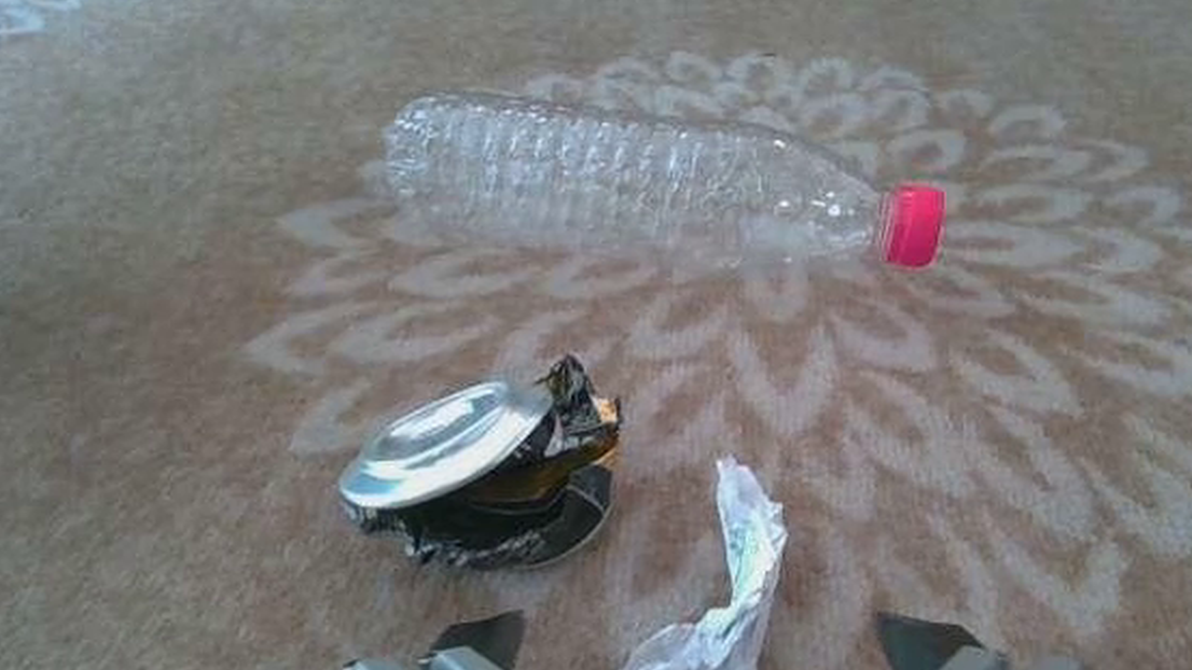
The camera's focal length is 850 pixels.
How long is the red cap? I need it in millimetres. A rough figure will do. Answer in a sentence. Lengthwise, the red cap comes in at around 31 mm.
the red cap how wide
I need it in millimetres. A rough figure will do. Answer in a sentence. The width of the red cap is 20 mm.
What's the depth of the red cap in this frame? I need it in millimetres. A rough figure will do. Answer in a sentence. The red cap lies at roughly 331 mm from the camera.
